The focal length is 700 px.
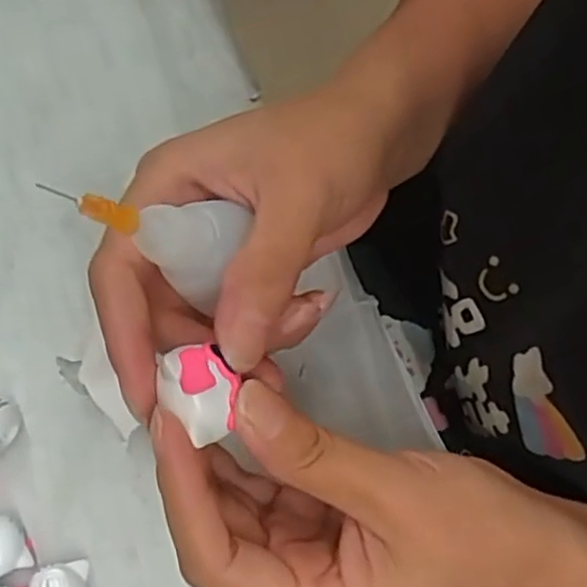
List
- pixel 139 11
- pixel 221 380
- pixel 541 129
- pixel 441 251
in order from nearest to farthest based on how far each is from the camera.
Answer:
pixel 221 380, pixel 541 129, pixel 441 251, pixel 139 11

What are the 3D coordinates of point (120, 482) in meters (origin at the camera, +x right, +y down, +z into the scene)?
(-0.065, 0.071, 0.253)

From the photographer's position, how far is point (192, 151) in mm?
202

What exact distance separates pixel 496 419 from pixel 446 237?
71mm

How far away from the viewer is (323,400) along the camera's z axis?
27.3cm

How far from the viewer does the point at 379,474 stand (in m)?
0.183

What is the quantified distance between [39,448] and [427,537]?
15.2 centimetres

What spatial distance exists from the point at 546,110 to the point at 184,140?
0.120 m

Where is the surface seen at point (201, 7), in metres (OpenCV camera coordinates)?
(-0.043, -0.130, 0.328)

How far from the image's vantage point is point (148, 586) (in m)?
0.244

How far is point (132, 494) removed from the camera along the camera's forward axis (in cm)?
25.3

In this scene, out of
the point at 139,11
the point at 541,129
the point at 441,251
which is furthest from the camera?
the point at 139,11

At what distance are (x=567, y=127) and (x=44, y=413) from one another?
0.208 m

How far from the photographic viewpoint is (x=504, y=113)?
25.4 centimetres

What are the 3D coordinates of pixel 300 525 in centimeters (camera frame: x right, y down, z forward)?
(0.2, 6.8, 20.3)

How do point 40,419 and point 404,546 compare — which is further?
point 40,419

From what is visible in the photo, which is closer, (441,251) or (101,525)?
(101,525)

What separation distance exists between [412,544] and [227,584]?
49 millimetres

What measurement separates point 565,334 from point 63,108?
0.713 feet

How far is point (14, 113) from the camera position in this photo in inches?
11.70

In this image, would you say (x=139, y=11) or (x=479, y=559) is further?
(x=139, y=11)

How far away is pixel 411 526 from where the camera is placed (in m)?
0.181

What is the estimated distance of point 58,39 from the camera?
1.026 ft
